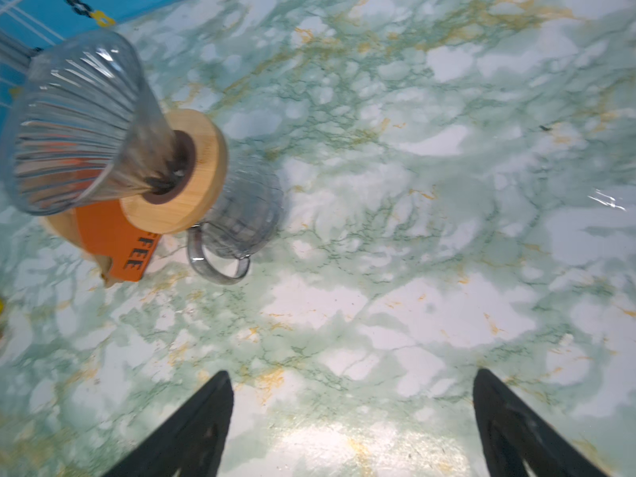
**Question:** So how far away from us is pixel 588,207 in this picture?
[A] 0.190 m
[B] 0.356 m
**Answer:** [A] 0.190 m

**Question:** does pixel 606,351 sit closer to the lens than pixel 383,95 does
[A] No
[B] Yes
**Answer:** [B] Yes

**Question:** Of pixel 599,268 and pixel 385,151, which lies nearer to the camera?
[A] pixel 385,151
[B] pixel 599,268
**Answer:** [B] pixel 599,268

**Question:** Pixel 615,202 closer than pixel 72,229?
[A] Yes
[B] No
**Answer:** [A] Yes

